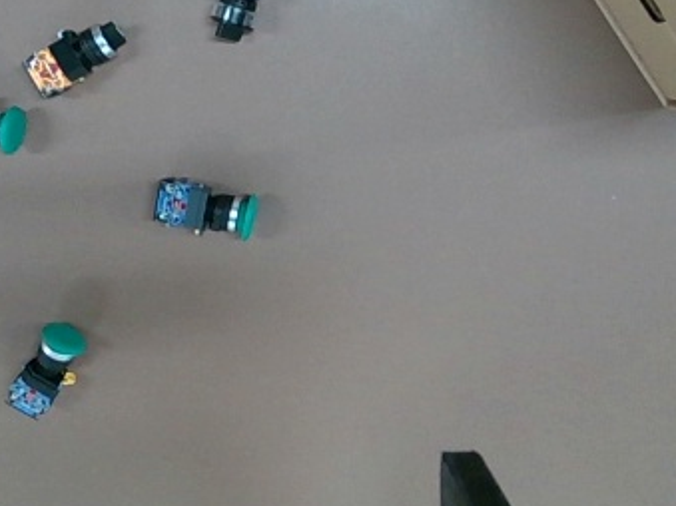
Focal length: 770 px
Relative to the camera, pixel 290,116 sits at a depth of 60.8 cm.
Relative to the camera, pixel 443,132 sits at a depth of 61.8 cm.
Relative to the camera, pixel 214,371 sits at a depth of 66.4 cm.
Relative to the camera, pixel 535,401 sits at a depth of 68.5 cm.
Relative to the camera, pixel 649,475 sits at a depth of 70.9 cm.
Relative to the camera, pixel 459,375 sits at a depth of 67.5 cm.
